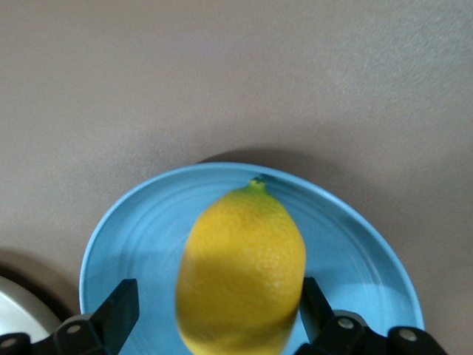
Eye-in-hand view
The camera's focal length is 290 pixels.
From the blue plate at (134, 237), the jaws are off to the right as seen in the photo.
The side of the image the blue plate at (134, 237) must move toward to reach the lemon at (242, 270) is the right.
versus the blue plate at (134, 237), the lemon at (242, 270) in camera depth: closer
